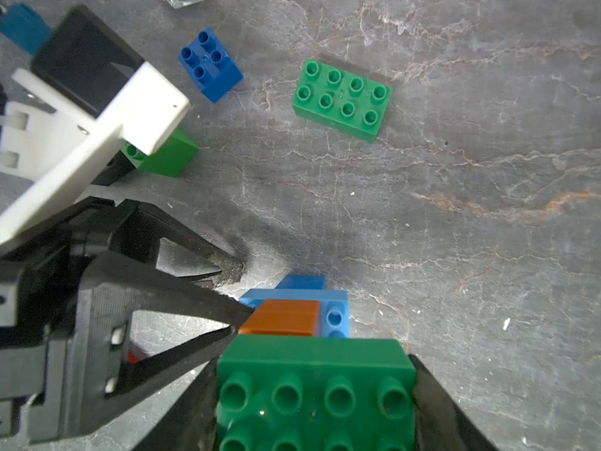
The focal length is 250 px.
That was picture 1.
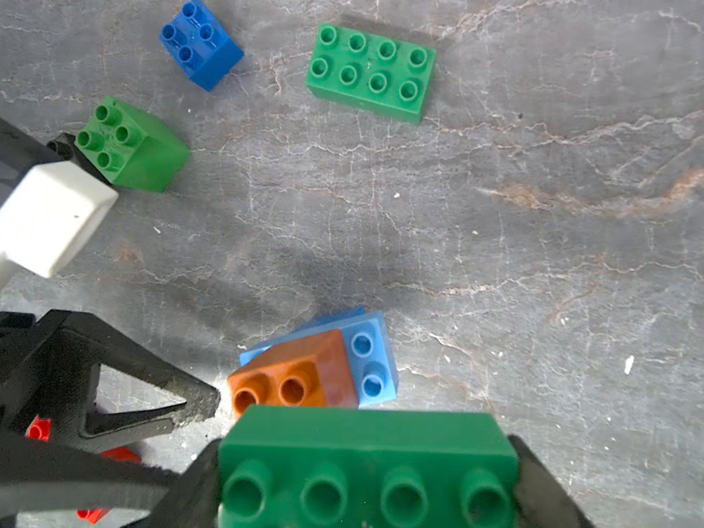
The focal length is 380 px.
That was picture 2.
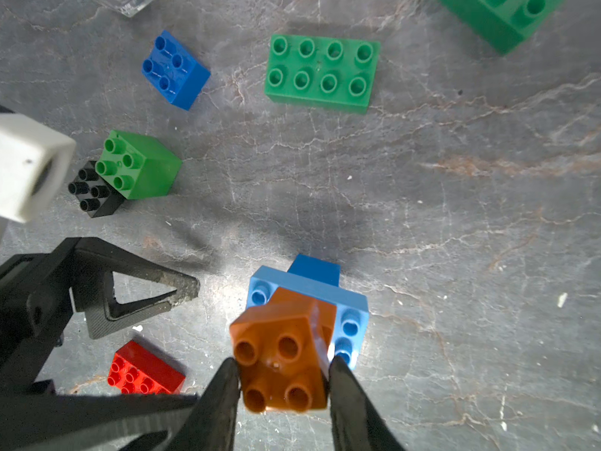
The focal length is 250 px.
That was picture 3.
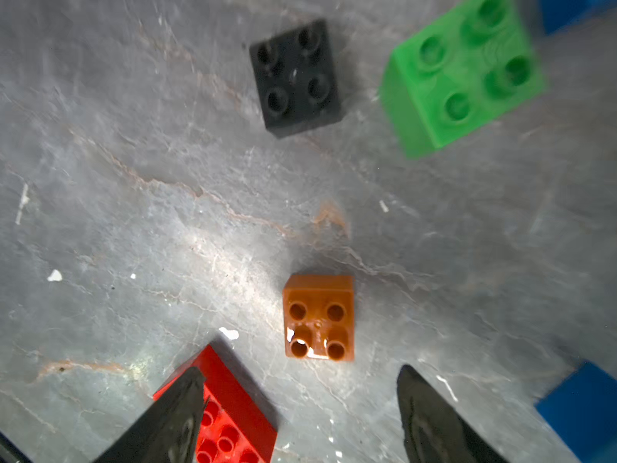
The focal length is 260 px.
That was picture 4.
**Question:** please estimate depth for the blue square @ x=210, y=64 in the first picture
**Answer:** 187 mm

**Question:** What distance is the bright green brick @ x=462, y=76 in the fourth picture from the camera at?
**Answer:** 76 mm

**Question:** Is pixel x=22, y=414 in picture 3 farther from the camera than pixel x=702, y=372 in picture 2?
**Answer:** no

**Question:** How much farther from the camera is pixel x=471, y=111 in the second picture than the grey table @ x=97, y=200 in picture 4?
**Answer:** 60 mm

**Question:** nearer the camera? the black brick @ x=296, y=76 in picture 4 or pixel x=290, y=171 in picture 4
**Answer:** the black brick @ x=296, y=76 in picture 4

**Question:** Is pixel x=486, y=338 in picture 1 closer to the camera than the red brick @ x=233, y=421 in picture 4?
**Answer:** no

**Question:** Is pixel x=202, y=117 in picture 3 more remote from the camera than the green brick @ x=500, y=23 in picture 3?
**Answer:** yes

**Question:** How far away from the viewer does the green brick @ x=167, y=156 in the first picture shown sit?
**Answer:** 190 mm

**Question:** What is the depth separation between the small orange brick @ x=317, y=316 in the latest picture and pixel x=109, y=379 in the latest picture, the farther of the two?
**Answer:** 48 mm

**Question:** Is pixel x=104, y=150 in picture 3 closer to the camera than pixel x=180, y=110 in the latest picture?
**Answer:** no

